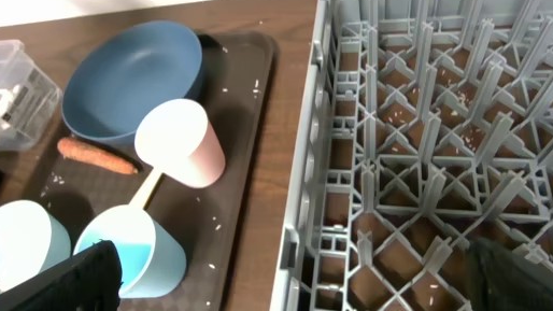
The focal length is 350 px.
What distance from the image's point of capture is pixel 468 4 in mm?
404

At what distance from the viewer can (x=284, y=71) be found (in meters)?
0.47

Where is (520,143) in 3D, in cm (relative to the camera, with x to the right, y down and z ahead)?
(23.5, -1.1, 32.8)

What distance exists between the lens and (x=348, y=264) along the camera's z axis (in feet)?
1.05

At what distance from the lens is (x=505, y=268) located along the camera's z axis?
0.243 feet

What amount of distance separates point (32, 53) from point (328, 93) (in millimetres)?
570

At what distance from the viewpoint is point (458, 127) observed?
358 millimetres

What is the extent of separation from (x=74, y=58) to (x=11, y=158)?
194 mm

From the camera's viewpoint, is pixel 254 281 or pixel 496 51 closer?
pixel 254 281

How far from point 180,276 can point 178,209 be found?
0.08 metres

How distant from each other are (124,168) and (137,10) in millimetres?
342

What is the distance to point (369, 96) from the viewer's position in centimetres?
35.5

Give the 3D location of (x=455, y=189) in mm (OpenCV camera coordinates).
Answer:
(172, 33, 330)

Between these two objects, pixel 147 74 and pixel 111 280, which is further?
pixel 147 74

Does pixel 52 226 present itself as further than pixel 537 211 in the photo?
Yes

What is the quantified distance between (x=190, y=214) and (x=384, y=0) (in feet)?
1.14

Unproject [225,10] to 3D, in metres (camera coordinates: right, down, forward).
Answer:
(-0.083, -0.237, 0.561)

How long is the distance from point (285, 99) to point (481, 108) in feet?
0.72

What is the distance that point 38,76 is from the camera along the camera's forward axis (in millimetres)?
502

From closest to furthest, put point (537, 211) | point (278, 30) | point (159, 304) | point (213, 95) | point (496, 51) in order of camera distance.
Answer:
point (537, 211), point (159, 304), point (496, 51), point (213, 95), point (278, 30)

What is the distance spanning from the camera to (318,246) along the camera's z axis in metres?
0.33

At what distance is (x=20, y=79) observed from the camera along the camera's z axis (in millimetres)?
477

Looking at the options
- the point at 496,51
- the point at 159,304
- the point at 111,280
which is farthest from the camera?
the point at 496,51
